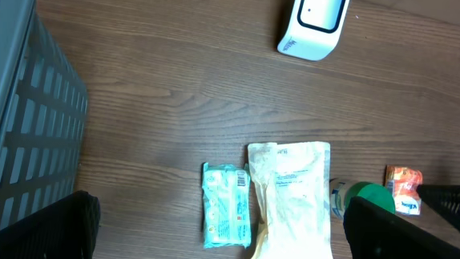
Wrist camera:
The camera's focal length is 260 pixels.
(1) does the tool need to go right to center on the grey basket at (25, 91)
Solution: No.
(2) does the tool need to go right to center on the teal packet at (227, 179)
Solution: Yes.
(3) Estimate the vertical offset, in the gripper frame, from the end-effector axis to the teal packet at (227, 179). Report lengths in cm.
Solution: 19 centimeters down.
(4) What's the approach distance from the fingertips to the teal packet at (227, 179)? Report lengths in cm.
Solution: 25 centimeters.
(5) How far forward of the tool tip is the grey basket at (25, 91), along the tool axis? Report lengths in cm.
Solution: 10 centimeters.
